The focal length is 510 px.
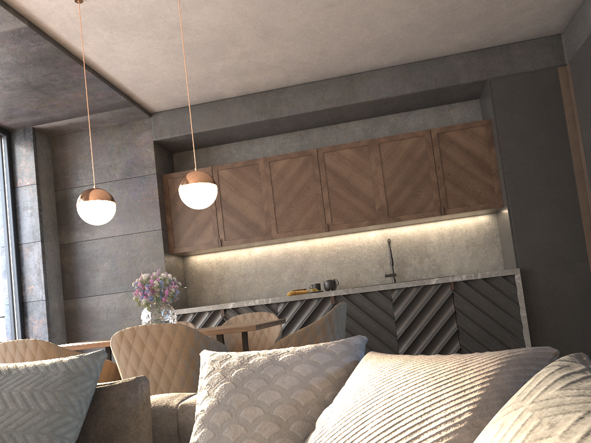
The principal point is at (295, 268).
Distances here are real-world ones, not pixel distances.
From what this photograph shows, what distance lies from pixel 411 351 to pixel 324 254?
1.42 meters

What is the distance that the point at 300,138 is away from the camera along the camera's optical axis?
18.3ft

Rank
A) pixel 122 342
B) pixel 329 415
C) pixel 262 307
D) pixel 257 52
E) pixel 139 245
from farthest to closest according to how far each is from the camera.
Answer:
pixel 139 245
pixel 262 307
pixel 257 52
pixel 122 342
pixel 329 415

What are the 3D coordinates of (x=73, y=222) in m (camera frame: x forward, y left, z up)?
(5.50, 2.40, 0.50)

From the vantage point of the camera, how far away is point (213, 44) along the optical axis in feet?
13.7

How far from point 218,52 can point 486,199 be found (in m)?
2.80

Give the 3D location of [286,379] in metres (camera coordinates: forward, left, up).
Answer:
(1.34, 0.02, -0.29)

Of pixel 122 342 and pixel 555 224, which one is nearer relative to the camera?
pixel 122 342

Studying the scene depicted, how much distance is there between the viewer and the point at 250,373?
4.54ft

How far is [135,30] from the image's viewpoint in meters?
3.86

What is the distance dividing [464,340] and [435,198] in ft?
4.53

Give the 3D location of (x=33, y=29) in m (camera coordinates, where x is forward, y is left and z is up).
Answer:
(3.62, 1.86, 1.70)

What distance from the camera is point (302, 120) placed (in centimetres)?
531

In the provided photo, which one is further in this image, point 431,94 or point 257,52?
point 431,94

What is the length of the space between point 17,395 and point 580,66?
15.8 ft

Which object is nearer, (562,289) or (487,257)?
(562,289)

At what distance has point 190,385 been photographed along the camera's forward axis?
7.63 ft

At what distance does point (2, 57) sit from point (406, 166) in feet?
11.8

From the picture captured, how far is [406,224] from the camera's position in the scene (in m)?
5.26

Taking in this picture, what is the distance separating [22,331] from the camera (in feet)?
16.8

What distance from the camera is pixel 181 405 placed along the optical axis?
5.10 ft

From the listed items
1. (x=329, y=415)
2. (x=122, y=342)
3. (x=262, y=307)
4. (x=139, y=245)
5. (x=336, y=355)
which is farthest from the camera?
(x=139, y=245)

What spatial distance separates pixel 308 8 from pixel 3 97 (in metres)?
2.85
